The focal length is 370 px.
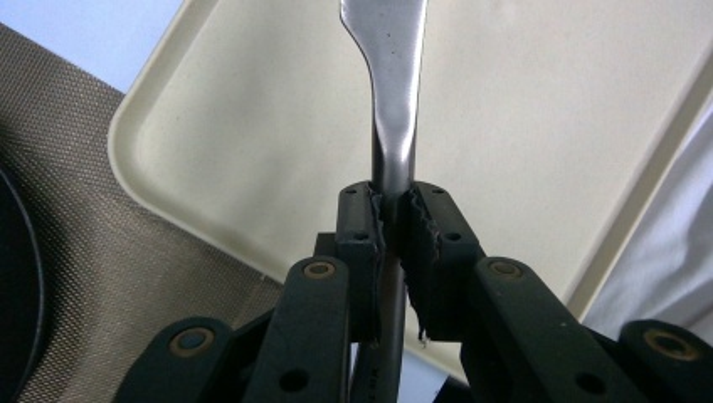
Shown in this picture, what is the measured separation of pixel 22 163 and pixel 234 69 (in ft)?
0.38

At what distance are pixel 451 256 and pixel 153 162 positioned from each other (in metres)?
0.17

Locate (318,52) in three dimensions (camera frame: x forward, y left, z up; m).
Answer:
(0.194, 0.020, 0.079)

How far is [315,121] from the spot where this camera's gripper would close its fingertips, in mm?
101

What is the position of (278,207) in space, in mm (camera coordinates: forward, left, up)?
(195, 42, -3)

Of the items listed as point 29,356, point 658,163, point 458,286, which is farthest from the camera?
point 658,163

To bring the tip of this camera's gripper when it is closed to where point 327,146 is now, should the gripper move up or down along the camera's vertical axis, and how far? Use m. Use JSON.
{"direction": "up", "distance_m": 0.037}

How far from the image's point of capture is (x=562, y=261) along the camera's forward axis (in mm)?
219

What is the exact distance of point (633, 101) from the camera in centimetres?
21.9

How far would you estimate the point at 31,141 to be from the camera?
7.20 inches

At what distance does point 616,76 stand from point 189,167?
25.0cm

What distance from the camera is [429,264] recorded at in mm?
77

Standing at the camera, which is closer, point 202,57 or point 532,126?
point 202,57

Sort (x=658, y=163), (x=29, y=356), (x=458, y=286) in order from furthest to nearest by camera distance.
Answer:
(x=658, y=163)
(x=29, y=356)
(x=458, y=286)

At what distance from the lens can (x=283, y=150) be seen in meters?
0.19

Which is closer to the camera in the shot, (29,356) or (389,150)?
(389,150)

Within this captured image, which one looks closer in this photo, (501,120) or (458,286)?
(458,286)

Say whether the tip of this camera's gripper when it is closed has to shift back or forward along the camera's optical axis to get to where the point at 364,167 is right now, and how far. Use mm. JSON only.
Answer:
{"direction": "forward", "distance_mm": 87}

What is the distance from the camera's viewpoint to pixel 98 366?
19.2 cm

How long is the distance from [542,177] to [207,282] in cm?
19.8

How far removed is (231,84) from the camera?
0.618ft

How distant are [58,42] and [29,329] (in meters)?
0.14

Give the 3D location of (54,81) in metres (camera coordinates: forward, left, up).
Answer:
(0.183, 0.153, 0.061)

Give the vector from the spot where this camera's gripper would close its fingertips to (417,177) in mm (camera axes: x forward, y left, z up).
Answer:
(91, -25, 21)

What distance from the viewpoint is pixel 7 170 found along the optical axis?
0.597 feet

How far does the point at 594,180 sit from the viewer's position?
0.717 ft

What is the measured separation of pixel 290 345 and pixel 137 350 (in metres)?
0.19
